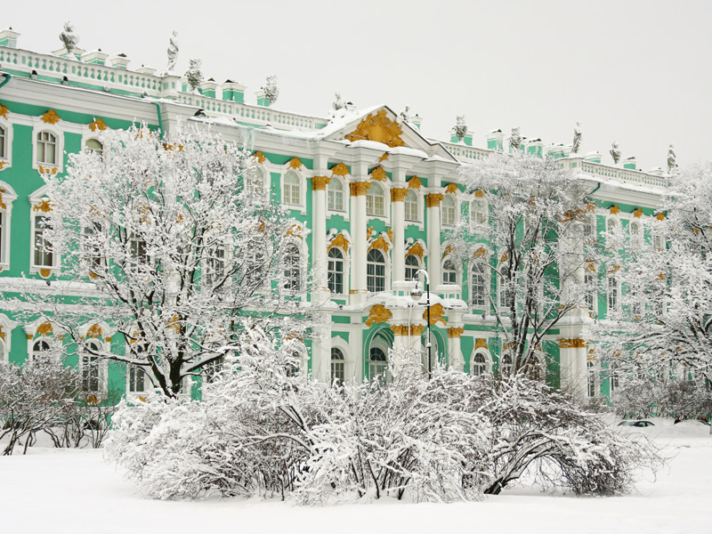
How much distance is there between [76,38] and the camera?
120 ft

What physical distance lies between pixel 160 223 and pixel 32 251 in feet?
27.7

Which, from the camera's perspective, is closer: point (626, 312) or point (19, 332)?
point (19, 332)

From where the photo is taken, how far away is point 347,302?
4269 centimetres

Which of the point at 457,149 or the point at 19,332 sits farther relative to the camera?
the point at 457,149

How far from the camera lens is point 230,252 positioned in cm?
3009

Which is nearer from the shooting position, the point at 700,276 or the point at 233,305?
the point at 233,305

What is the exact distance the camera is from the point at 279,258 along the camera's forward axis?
96.0 ft

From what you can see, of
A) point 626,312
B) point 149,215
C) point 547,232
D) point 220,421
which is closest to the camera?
point 220,421

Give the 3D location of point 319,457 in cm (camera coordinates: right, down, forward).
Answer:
(-55, 289, 1565)

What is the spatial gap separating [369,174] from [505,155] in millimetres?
5987

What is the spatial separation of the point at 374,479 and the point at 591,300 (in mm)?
36183

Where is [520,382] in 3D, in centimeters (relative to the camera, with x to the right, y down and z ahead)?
(285, 200, 1792)

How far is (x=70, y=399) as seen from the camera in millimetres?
26219

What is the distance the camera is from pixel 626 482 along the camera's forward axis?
692 inches

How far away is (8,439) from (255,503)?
44.0ft

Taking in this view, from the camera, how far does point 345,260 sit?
140ft

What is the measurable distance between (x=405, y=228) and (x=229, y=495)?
96.9 ft

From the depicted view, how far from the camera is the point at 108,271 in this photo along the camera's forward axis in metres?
27.2

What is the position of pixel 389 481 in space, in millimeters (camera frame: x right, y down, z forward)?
(532, 3411, 16427)

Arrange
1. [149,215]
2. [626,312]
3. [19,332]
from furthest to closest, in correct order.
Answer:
[626,312], [19,332], [149,215]

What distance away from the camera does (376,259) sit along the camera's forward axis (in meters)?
44.0

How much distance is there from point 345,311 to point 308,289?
11024 mm
